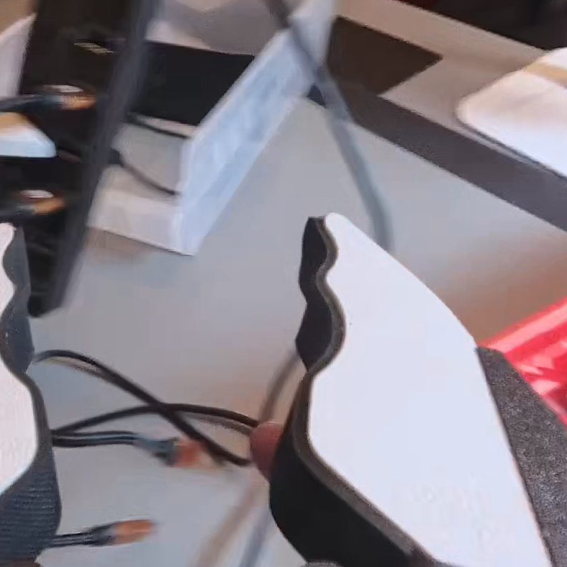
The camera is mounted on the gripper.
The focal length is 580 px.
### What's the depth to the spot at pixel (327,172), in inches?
That's 18.3 inches.

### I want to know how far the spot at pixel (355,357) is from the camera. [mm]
Close to 92 millimeters.

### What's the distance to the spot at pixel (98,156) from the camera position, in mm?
225 millimeters, roughly.

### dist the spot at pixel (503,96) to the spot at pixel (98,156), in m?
I get 0.406 meters.

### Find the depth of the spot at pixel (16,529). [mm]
I'd say 66 millimeters.

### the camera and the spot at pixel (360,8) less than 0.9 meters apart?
Yes.

